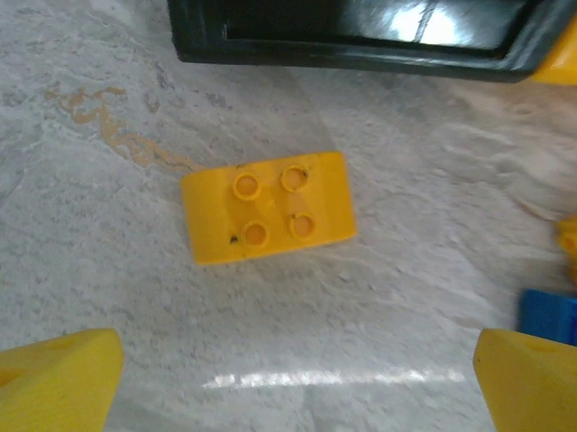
### Where in the image do you see a yellow brick, and how far from the camera (in metres)?
(x=268, y=207), 0.12 meters

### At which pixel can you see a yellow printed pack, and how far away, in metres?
not in the image

